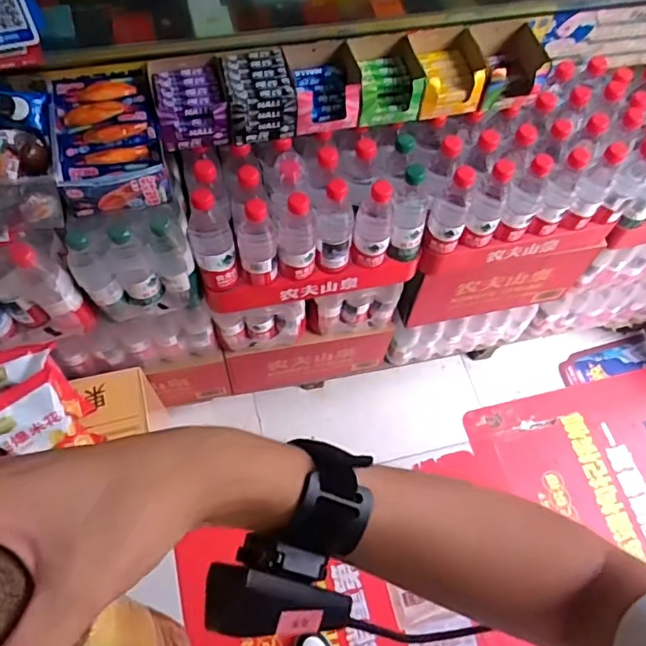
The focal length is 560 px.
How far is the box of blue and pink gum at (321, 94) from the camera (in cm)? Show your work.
Endpoints: (318, 41), (333, 131)
True size ≈ 14.5 cm
Apparent size = sqrt((333 - 318)^2 + (131 - 41)^2) = 91 px
Distance = focal length * true size / apparent size = 560 * 14.5 / 91 = 89.2 cm
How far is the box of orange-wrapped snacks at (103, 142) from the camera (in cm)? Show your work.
Endpoints: (96, 73), (118, 210)
True size ≈ 20.7 cm
Apparent size = sqrt((118 - 96)^2 + (210 - 73)^2) = 139 px
Distance = focal length * true size / apparent size = 560 * 20.7 / 139 = 83.4 cm
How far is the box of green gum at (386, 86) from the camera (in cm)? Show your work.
Endpoints: (384, 34), (396, 124)
True size ≈ 14.8 cm
Apparent size = sqrt((396 - 384)^2 + (124 - 34)^2) = 91 px
Distance = focal length * true size / apparent size = 560 * 14.8 / 91 = 91.1 cm
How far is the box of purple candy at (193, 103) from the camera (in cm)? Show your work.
Endpoints: (182, 57), (197, 146)
True size ≈ 14.0 cm
Apparent size = sqrt((197 - 182)^2 + (146 - 57)^2) = 90 px
Distance = focal length * true size / apparent size = 560 * 14.0 / 90 = 87.1 cm
